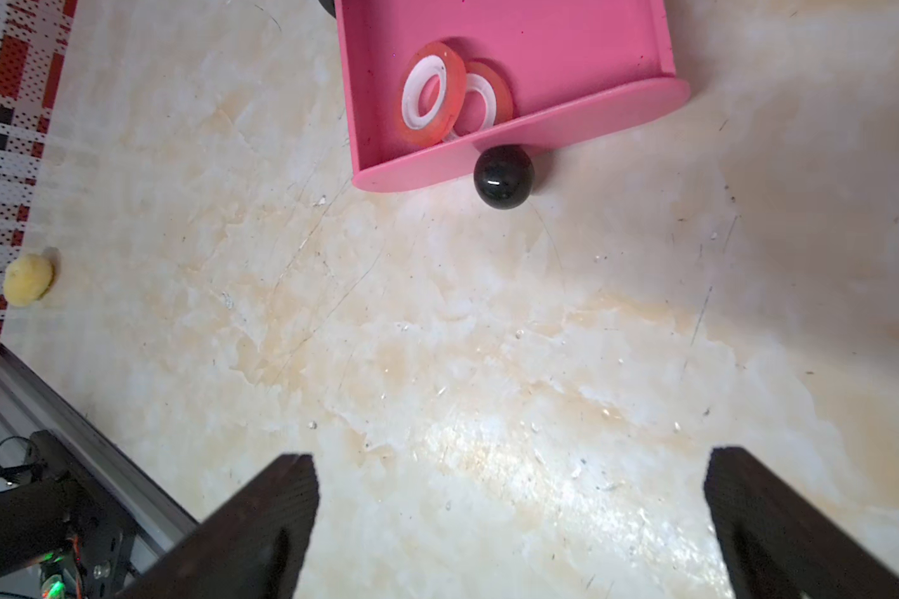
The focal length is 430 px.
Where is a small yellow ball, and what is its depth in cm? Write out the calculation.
Pixel: (27, 278)
Edge pixels: (28, 254), (28, 304)
Size in pixels = 304 - 254 = 50 px
Actual size ≈ 5.3 cm
Depth = focal length · actual size / size in pixels = 430 · 5.3 / 50 = 45.6 cm
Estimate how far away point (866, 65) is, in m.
0.178
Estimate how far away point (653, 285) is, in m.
0.205
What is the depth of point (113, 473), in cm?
38.0
